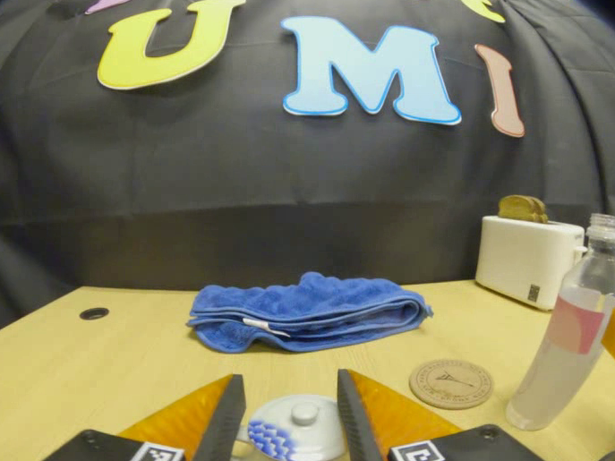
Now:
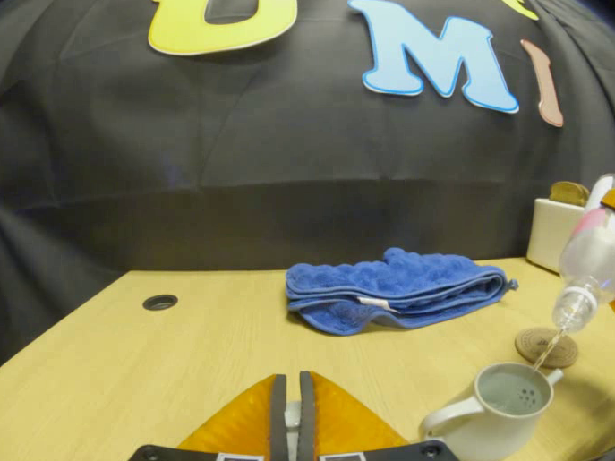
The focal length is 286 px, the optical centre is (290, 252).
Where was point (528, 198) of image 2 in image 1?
[477, 216]
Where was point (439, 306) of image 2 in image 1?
[337, 331]
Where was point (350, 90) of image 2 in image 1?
[273, 114]
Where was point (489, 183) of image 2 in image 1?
[425, 202]
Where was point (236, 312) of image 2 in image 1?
[148, 327]
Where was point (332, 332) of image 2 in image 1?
[219, 349]
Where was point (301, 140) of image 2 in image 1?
[220, 167]
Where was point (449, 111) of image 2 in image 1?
[378, 128]
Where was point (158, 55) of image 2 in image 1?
[103, 89]
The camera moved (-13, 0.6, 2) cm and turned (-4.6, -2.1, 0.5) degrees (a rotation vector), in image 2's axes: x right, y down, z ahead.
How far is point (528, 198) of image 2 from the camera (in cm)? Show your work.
Same point in image 1: (477, 216)
Lens distortion: too large to triangulate
Depth by eye ≈ 49.1 cm
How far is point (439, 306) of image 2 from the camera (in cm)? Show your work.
Same point in image 1: (337, 331)
Lens distortion: too large to triangulate
Depth by eye ≈ 35.4 cm
